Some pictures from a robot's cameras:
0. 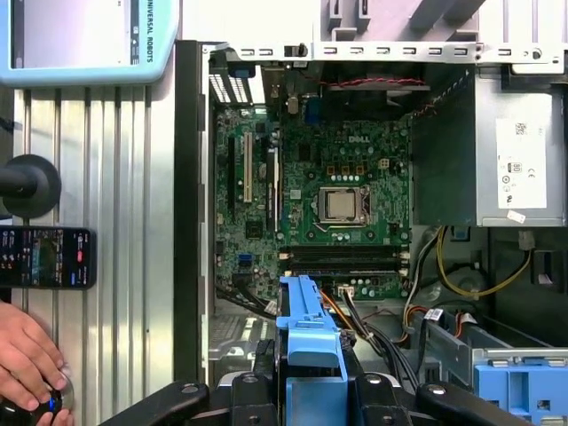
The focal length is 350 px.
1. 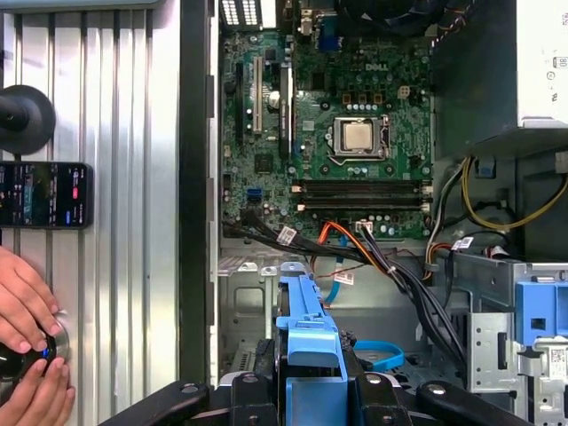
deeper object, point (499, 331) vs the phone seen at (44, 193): phone seen at (44, 193)
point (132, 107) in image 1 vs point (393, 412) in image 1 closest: point (393, 412) in image 1
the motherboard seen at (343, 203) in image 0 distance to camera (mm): 438
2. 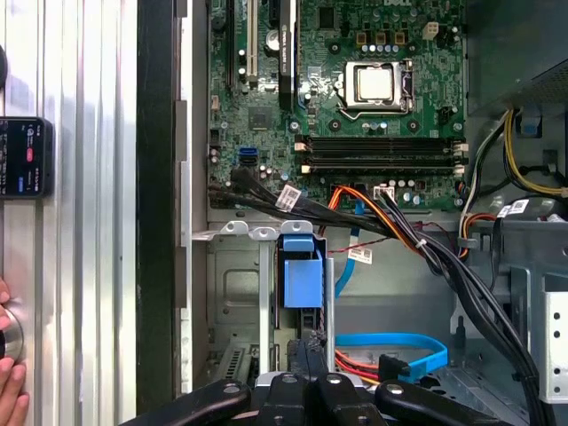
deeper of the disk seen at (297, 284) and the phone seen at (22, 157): phone
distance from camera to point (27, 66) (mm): 349
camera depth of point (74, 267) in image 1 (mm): 424
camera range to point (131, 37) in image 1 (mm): 426
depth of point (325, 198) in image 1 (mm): 399
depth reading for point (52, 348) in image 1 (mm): 403
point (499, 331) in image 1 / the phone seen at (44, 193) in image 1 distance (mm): 483
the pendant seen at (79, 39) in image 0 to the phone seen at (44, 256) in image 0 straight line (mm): 276
